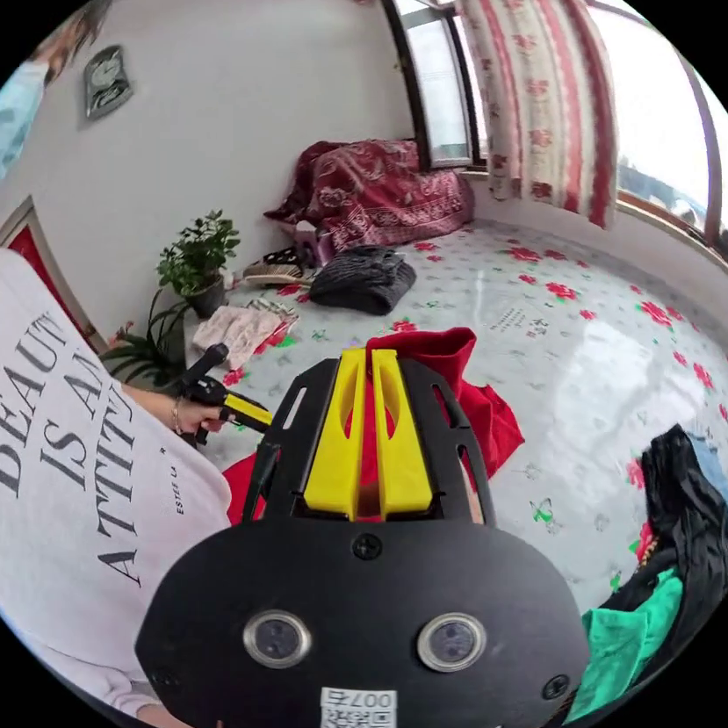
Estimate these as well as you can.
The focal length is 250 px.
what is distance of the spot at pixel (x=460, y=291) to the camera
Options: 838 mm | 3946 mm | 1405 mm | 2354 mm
838 mm
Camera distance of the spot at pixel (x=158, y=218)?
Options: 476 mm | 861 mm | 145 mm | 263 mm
861 mm
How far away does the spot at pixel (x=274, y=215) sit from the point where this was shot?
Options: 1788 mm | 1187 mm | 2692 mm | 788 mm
1187 mm
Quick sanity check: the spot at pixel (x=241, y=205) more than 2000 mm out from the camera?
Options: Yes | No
No
